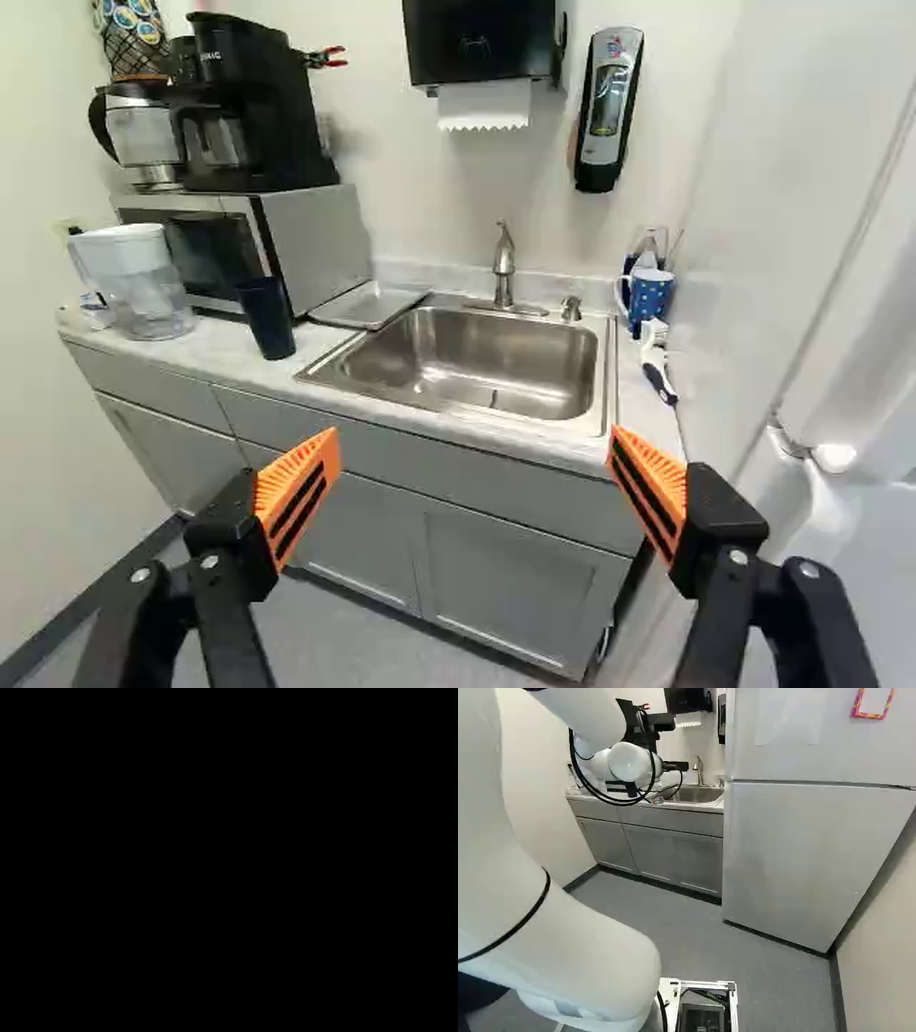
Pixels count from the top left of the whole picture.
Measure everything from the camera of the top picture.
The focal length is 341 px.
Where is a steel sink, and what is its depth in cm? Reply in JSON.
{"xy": [601, 377], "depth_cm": 67.9}
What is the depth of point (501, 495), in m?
0.601
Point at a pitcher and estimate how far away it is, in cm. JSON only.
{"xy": [134, 284], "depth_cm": 75.9}
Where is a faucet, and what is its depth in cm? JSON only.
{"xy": [502, 266], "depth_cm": 91.9}
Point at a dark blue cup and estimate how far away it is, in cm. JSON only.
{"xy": [268, 320], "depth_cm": 70.5}
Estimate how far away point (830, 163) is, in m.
0.266
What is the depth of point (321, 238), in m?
0.918
